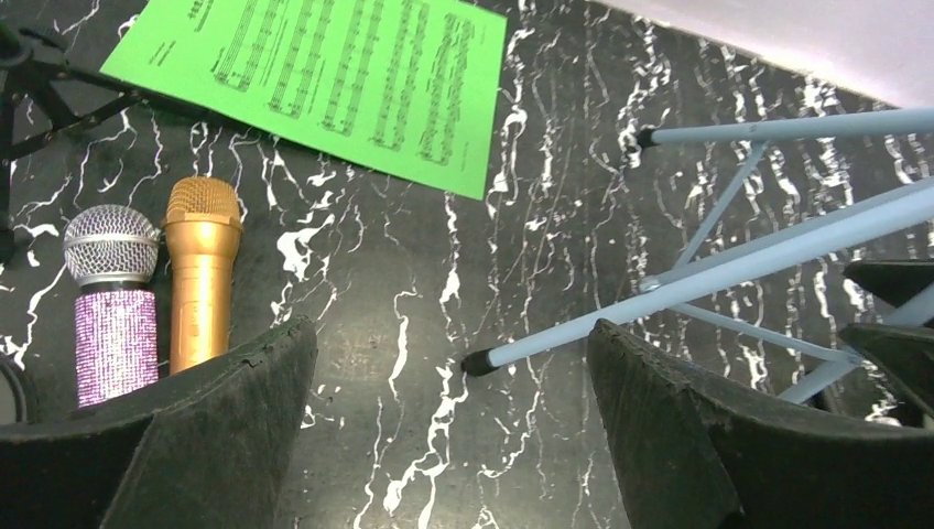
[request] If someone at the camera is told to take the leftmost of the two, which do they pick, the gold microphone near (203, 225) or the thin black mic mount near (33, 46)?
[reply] The thin black mic mount
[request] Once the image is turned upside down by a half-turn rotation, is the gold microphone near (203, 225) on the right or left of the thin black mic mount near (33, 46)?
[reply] Left
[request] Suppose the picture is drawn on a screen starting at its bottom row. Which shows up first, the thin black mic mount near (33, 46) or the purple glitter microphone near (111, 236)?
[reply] The purple glitter microphone
